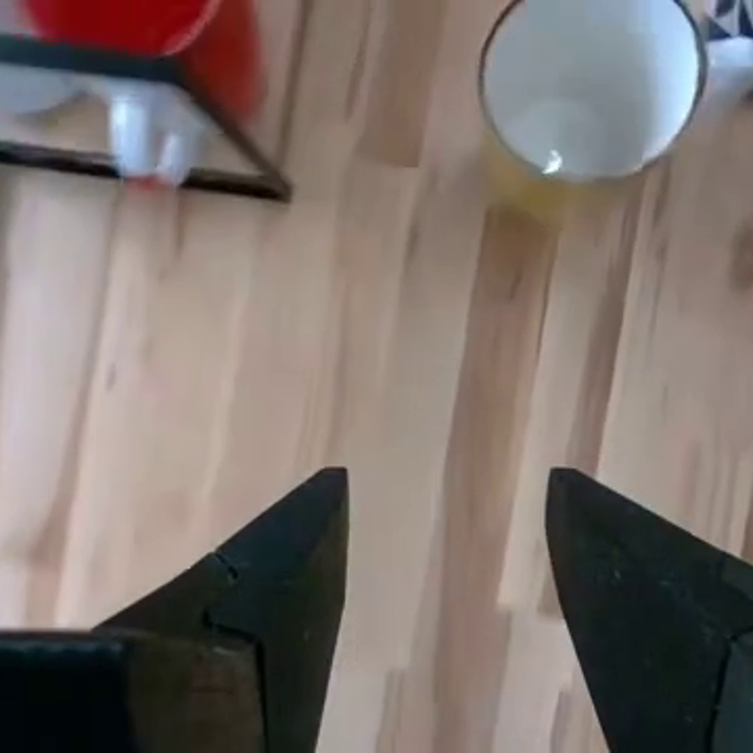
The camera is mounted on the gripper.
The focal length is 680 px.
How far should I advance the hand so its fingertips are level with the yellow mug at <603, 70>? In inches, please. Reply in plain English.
The forward distance from the fingertips along the approach axis to the yellow mug at <603, 70> is 8.8 in.
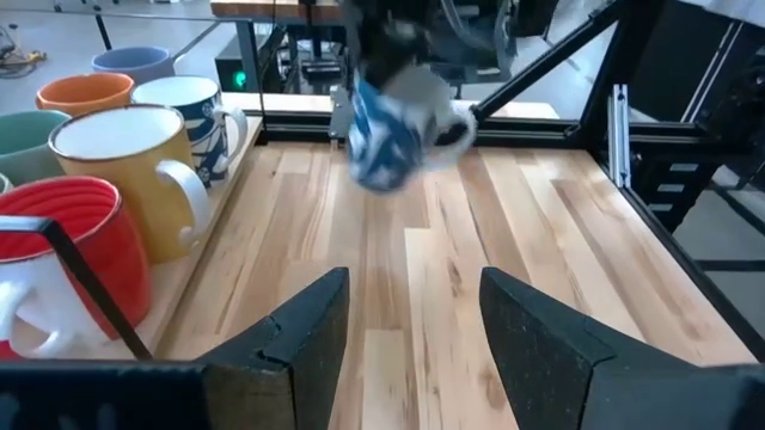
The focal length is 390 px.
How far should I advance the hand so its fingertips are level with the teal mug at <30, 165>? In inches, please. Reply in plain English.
The forward distance from the fingertips along the approach axis to the teal mug at <30, 165> is 8.2 in.
